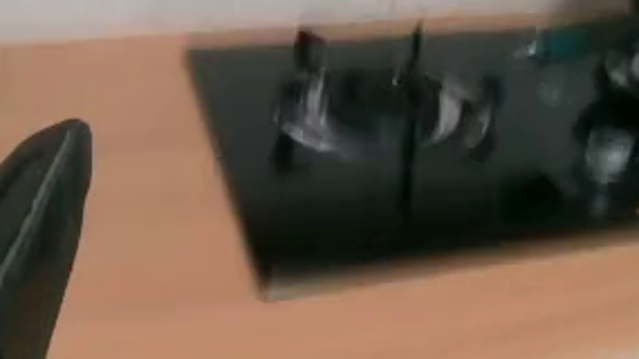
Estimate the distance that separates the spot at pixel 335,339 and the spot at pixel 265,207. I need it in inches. Approximately 4.8 in.
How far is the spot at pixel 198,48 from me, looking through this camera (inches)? It's 28.1 in away.
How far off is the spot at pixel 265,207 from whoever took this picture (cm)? Looks like 51.5 cm.
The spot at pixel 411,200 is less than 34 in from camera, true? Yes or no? Yes.
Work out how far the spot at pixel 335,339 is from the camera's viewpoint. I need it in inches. That's 17.0 in.
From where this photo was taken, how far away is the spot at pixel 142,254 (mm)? 474 mm from the camera.
